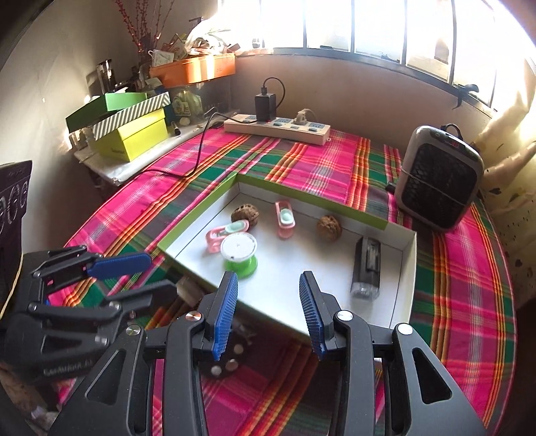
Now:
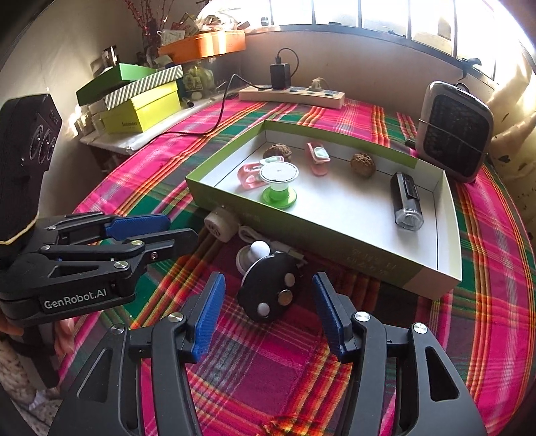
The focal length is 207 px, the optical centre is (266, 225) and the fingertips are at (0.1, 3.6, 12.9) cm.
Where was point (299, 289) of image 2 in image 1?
[249, 354]
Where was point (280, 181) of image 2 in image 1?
[238, 258]
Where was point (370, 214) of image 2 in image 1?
[326, 284]
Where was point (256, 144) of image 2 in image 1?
[228, 197]
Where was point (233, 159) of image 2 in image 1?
[203, 218]
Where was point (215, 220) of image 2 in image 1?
[180, 292]
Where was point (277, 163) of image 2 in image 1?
[239, 234]
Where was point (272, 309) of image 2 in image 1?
[223, 370]
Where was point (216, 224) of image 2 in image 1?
[181, 295]
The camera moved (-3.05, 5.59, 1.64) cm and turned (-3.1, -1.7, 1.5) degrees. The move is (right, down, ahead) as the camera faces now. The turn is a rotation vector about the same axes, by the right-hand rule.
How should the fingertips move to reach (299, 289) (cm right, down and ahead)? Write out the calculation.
Same point in image 1: (249, 354)
Lens distortion: too large to triangulate
Depth ≈ 14.0 cm
Right of the camera ≈ 2.4 cm
Down from the camera ≈ 4.6 cm
Offset = (right, down, depth) − fingertips = (2.4, 4.6, 14.0) − (0.1, 3.6, 12.9) = (2.3, 1.0, 1.1) cm
Between the fingers? maybe
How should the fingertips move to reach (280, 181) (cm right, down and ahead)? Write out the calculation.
Same point in image 1: (238, 258)
Lens distortion: small
Corrected for the turn = (238, 258) rotated by (3.1, 1.7, -1.5) degrees = (245, 247)
Disparity in y = 247 − 181 = 66 px
Pixels from centre = 247 − 225 = 22 px
Depth = (focal length × move down − pixels from centre × move ahead) ÷ disparity = (207 × 5.59 − 22 × 1.64) ÷ 66 = (1157.13 − 36.08) ÷ 66 = 1121.05 ÷ 66 = 17.0 cm
Right of the camera = (x − centre x) × depth ÷ focal length = (280 − 266) × 17.0 ÷ 207 = 1.1 cm
Down from the camera = (y − centre y) × depth ÷ focal length = (181 − 225) × 17.0 ÷ 207 = -3.6 cm
Offset = (right, down, depth) − fingertips = (1.1, -3.6, 17.0) − (0.1, 3.6, 12.9) = (1.0, -7.2, 4.1) cm
Between the fingers? no
